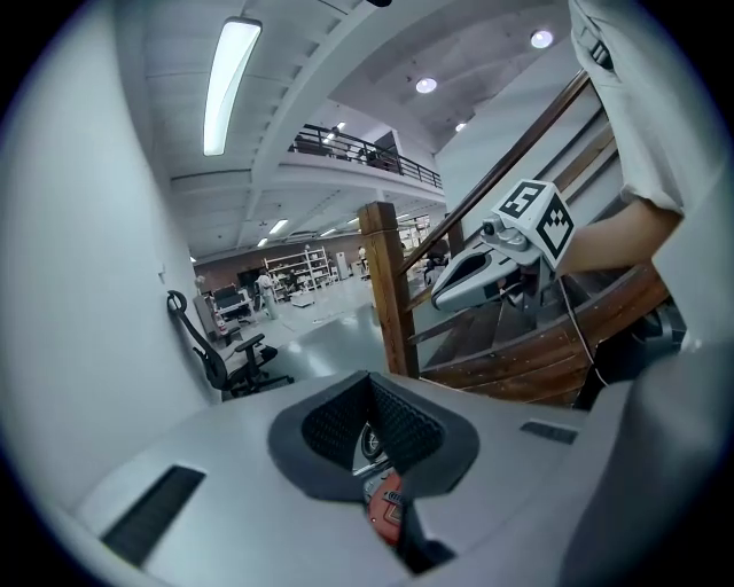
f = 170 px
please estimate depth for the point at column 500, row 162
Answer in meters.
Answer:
approx. 0.443 meters
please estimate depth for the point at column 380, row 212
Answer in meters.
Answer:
approx. 0.833 meters
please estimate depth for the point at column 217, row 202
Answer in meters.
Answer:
approx. 2.347 meters
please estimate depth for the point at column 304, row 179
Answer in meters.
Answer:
approx. 2.402 meters
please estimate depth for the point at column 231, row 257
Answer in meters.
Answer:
approx. 4.985 meters
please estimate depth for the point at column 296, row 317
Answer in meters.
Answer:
approx. 4.241 meters
